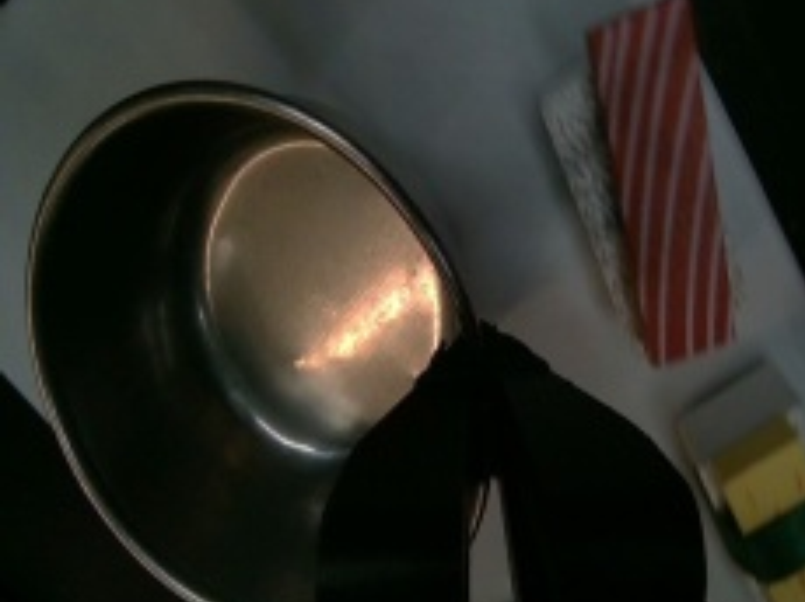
For a two-finger grasp, how wide is the red striped block located at column 666, row 176? Answer in millimeters. Just the number. -> 40
the depth at the red striped block located at column 666, row 176? Answer in millimeters. Just the number. -> 153
